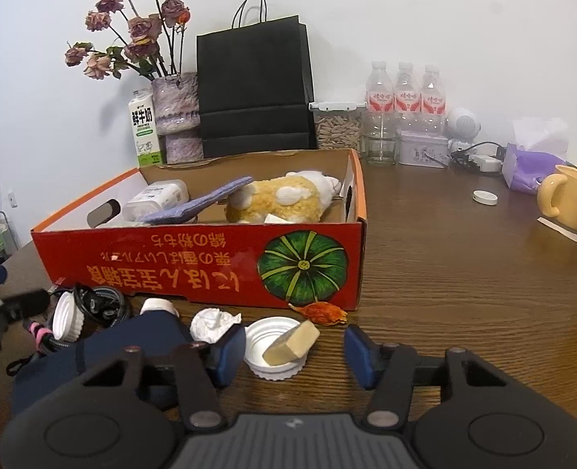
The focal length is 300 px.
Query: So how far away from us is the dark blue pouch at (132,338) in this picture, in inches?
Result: 6.2 inches
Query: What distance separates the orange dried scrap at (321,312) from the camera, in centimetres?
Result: 19.9 centimetres
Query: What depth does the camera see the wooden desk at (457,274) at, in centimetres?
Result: 23.8 centimetres
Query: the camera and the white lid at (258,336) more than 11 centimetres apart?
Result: yes
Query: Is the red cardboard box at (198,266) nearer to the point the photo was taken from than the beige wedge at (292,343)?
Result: no
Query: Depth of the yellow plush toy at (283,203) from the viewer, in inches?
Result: 11.4 inches
